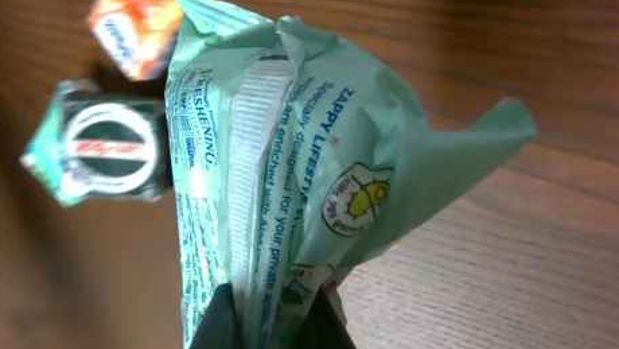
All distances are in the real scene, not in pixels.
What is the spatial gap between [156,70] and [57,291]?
9.29 inches

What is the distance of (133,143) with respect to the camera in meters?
0.247

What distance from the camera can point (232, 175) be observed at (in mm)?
81

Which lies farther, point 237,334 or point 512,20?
point 512,20

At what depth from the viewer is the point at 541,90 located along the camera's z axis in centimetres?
19.2

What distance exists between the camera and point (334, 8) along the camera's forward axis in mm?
217

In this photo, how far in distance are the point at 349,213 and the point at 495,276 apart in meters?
0.161

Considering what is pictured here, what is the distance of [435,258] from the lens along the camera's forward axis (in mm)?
223

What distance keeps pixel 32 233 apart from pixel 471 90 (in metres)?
0.359

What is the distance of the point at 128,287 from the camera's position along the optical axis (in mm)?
318

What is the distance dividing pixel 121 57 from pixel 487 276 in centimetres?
22.5

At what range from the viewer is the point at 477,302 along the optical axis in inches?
8.66

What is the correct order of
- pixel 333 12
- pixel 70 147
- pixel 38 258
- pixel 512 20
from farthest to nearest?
1. pixel 38 258
2. pixel 70 147
3. pixel 333 12
4. pixel 512 20

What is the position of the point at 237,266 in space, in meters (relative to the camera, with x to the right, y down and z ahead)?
(-0.013, 0.017, 0.080)

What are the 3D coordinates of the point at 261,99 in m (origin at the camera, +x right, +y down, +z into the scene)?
(-0.009, -0.014, 0.081)

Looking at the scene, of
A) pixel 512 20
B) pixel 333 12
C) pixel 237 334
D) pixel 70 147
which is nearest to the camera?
pixel 237 334

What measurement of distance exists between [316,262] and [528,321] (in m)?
0.172

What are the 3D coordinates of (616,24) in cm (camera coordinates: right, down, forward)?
(11.6, -5.7, 17.8)

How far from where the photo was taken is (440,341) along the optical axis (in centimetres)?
23.1

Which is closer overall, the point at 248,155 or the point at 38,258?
the point at 248,155

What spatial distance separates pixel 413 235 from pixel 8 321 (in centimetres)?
40.3

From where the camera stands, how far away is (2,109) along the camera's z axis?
1.117 ft

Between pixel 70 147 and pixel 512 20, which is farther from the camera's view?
pixel 70 147
